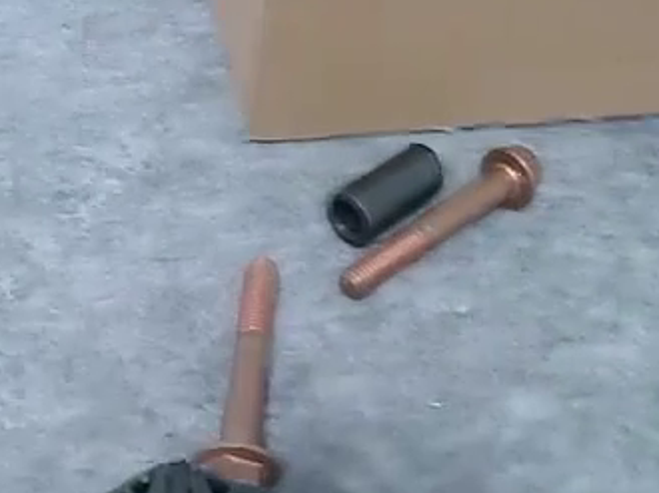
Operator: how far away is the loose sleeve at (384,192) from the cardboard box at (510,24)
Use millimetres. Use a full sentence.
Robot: The real-world distance between the cardboard box at (510,24) and the loose sleeve at (384,192) is approximately 63mm.
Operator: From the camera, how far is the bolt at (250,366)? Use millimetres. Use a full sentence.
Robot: From where the picture was taken, the bolt at (250,366) is about 224mm away.
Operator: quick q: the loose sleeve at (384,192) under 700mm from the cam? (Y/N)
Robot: Y
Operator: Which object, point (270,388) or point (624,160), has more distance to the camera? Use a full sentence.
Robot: Between point (270,388) and point (624,160), the more distant from the lens is point (624,160).
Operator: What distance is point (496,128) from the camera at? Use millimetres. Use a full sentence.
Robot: From where the picture was taken, point (496,128) is about 314mm away.
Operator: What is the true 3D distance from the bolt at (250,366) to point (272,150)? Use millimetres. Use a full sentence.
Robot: Measured point to point, the bolt at (250,366) and point (272,150) are 90mm apart.
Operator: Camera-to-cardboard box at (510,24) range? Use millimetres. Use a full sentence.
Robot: The cardboard box at (510,24) sits 279mm from the camera.
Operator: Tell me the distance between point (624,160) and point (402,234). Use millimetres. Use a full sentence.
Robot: The segment joining point (624,160) and point (402,234) has a length of 94mm.
